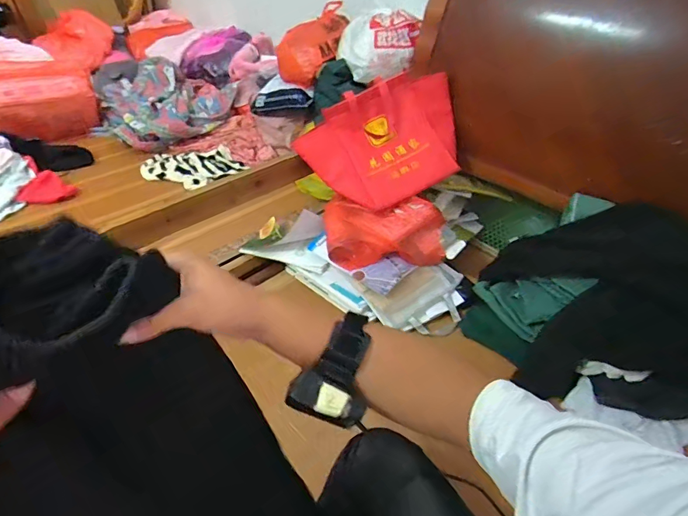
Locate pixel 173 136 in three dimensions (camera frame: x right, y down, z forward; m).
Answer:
(-0.600, -0.429, 1.463)

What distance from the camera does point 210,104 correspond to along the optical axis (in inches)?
61.69

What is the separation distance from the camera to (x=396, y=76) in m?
1.032

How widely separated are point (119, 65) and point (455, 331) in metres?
1.842

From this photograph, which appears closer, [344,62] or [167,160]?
[344,62]

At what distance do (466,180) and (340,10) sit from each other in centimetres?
65.6

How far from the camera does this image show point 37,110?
1.402 metres

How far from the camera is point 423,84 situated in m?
1.026

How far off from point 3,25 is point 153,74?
88.4cm

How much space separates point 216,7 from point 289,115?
970mm

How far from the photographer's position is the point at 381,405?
0.394 metres

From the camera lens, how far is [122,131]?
1.440 m

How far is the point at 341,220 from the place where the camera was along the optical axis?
1007 millimetres

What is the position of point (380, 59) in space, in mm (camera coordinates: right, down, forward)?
(98, -530, 1109)

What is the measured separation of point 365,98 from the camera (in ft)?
3.428

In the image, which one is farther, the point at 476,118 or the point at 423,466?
the point at 476,118

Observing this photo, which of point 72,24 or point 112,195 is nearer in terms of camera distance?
point 112,195

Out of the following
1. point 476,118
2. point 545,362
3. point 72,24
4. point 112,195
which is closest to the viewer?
point 545,362

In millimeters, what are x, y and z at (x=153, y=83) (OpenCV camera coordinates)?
(-728, -666, 1585)

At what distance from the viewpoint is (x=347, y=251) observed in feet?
3.240

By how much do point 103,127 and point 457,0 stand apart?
131.2 centimetres

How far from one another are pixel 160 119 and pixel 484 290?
1226 mm

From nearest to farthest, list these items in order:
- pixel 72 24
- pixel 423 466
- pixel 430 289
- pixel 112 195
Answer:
pixel 423 466
pixel 430 289
pixel 112 195
pixel 72 24
